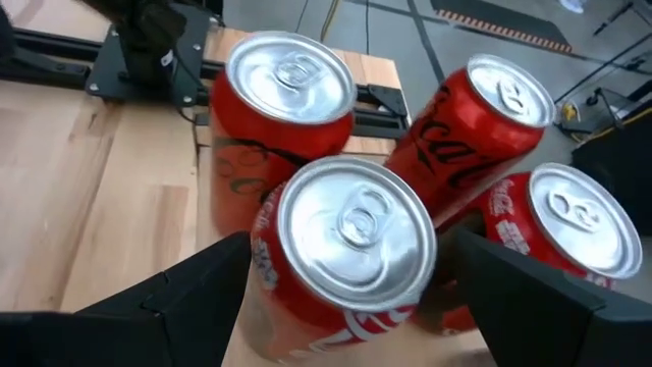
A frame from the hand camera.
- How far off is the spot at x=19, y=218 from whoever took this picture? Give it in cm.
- The spot at x=19, y=218 sits about 32.2 centimetres away.
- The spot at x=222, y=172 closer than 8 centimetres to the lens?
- nope
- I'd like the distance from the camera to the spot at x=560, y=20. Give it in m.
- It's 3.201 metres away.
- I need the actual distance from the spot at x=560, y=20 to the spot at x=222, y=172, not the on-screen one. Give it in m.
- Around 4.176 metres.
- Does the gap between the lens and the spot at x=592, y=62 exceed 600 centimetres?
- nope
